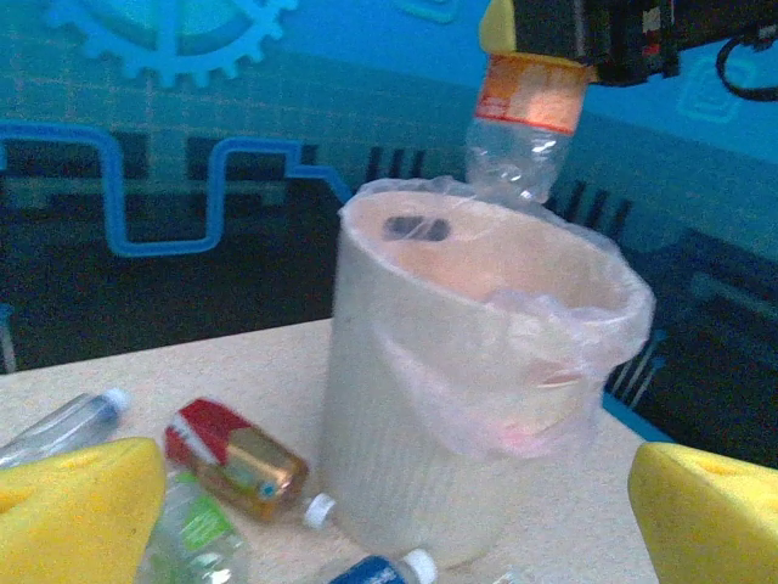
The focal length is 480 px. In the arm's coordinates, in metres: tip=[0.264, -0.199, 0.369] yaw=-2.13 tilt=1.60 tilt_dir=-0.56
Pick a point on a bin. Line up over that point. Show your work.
Bin: at (401, 402)
Going straight down, the gripper lands: below the picture
Offset right in the picture ≈ 0.038 m
Offset up in the picture ≈ 0.214 m
Picture right, in the arm's axes = (cos(yaw), sin(yaw)) = (cos(-2.13), sin(-2.13)) = (-0.531, -0.848)
Picture up, in the arm's axes = (-sin(yaw), cos(yaw)) = (0.848, -0.531)
Move = offset right * picture right + offset up * picture up = 0.038 * (-0.531, -0.848) + 0.214 * (0.848, -0.531) = (0.161, -0.146) m
Goal = tip + move = (0.264, -0.199) + (0.161, -0.146) = (0.425, -0.345) m
Length of the move = sqrt(0.161^2 + (-0.146)^2) = 0.217 m
Already lined up (within 0.02 m)? 0.217 >= 0.02, so no
